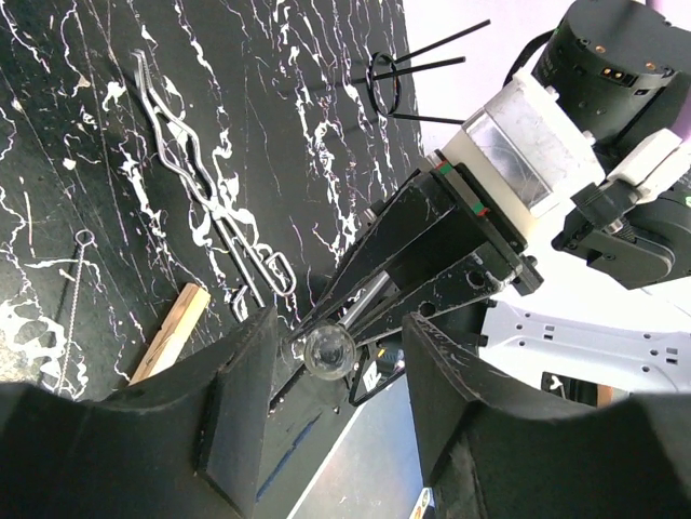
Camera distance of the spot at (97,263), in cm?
Approx. 25.9 centimeters
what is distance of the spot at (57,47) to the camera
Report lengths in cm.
Approx. 23.3 centimeters
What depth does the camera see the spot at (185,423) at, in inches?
Approx. 2.4 inches
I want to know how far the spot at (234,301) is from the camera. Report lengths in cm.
Approx. 35.5 centimeters
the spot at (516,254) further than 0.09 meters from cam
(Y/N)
Y
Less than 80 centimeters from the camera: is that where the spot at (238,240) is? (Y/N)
Y
